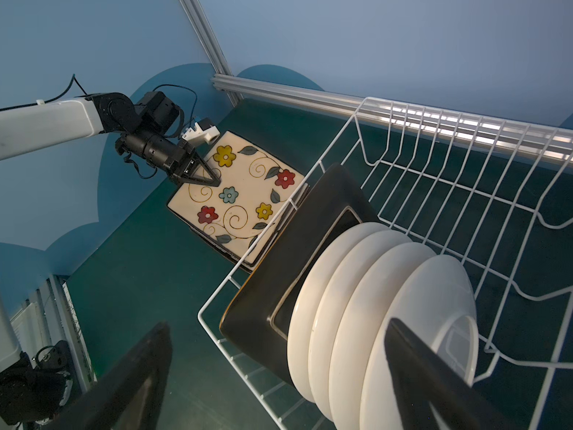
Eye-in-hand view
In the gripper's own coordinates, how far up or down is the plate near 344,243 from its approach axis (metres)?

Down: 0.062 m

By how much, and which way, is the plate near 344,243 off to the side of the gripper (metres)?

Right: 0.072 m

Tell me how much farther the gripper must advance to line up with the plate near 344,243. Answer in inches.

5.5 in

